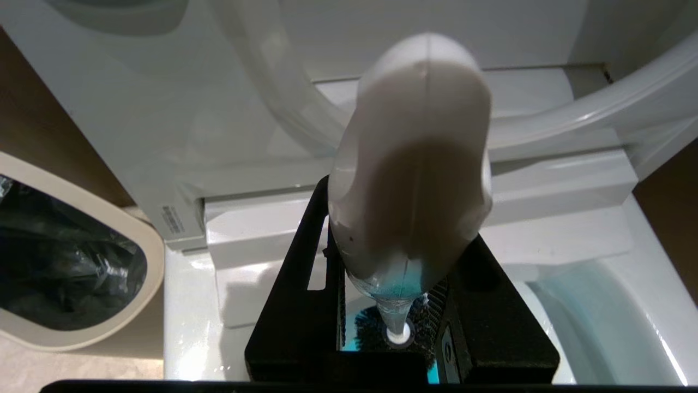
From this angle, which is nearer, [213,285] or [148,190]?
[148,190]

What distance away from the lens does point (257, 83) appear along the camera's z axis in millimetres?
145

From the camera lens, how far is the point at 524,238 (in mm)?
276

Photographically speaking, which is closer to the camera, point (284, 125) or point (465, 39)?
point (284, 125)

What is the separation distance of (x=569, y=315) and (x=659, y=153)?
0.152 meters

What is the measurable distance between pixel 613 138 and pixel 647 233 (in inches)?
4.12

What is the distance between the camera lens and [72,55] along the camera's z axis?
0.386 feet

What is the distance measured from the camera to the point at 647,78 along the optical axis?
0.648 feet

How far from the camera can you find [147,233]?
39.3 centimetres

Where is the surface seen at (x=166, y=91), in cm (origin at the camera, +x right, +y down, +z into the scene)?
(-7.2, -4.3, 13.8)

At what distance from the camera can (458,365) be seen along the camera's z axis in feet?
0.249

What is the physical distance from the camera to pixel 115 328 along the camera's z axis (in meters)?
0.326

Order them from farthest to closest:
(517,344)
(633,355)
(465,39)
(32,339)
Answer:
(32,339)
(633,355)
(465,39)
(517,344)

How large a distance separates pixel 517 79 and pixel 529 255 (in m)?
0.132

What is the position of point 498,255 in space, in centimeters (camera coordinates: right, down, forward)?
(11.4, 4.2, 26.9)

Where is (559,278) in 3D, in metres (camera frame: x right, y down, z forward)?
(0.187, 0.070, 0.313)

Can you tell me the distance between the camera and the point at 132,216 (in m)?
0.400

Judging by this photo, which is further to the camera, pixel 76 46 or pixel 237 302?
pixel 237 302

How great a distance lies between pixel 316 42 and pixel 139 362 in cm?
62.1

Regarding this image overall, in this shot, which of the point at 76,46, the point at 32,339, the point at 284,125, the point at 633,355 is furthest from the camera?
the point at 32,339

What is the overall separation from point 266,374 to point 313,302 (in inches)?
0.71

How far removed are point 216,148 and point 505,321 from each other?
14.9 cm

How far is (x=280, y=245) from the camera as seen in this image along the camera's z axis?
23.4 centimetres
